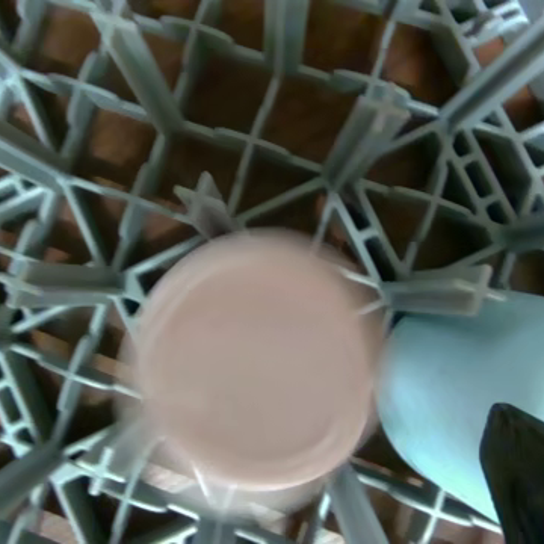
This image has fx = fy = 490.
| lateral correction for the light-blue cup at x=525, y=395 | right |
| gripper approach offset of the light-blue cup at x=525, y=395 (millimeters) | 21 |
